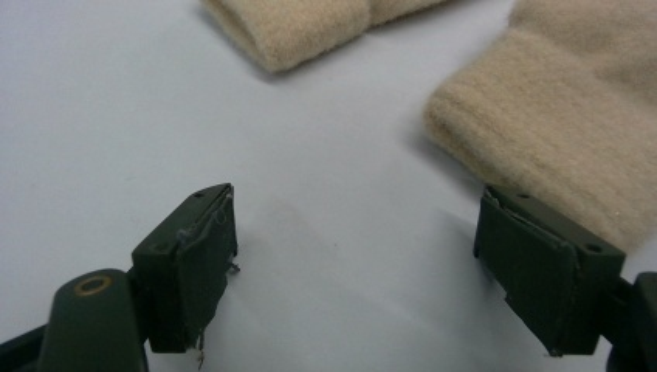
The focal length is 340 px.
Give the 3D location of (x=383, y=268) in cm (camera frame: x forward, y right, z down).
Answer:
(10.3, 1.7, 2.5)

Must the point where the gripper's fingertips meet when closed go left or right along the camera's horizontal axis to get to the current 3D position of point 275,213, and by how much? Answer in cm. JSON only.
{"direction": "left", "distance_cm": 2.6}

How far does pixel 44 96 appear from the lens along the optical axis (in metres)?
0.14

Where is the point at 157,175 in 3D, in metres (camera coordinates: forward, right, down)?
(0.119, -0.060, -0.003)

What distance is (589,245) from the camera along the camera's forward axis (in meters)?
0.06

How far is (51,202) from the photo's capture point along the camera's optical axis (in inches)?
4.49

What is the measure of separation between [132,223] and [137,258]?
58 mm

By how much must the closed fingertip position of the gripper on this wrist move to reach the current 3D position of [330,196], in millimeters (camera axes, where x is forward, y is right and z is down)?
(2, -8, -3)

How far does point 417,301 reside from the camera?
0.322 feet

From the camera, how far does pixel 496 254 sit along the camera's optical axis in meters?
0.08

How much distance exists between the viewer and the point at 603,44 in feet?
0.37

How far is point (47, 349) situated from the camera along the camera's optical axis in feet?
0.16

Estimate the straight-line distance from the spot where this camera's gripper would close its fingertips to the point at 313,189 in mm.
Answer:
15

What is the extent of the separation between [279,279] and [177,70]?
10.2cm

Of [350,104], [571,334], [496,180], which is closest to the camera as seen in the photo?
[571,334]

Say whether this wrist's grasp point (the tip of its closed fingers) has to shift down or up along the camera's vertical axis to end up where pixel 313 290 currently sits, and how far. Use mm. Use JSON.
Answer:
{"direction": "down", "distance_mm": 24}

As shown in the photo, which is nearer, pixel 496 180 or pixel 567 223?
pixel 567 223

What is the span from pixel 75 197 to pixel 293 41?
0.10m

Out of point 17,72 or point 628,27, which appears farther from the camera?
point 17,72

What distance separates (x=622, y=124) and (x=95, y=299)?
0.477 feet

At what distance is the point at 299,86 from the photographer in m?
0.14

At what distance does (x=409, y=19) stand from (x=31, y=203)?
6.71 inches

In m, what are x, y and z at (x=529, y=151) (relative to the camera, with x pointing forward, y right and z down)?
(0.100, 0.060, -0.010)

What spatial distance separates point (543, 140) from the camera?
10.1 centimetres

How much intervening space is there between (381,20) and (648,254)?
5.11 inches

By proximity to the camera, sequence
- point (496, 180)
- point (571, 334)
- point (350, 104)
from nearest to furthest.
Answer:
point (571, 334) → point (496, 180) → point (350, 104)

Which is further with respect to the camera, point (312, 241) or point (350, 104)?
point (350, 104)
